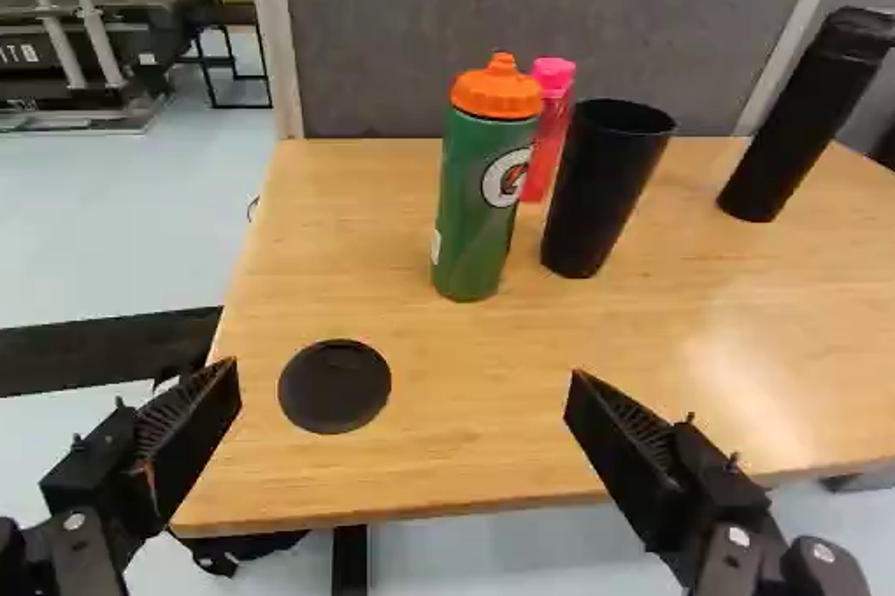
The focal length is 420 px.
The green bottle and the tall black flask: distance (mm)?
I'd say 448 mm.
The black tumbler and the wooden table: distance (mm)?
I'd say 280 mm.
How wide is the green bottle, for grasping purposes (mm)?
Best guess: 66 mm.
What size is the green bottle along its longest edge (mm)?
I'd guess 217 mm.
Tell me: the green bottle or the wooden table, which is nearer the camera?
The closer one is the wooden table.
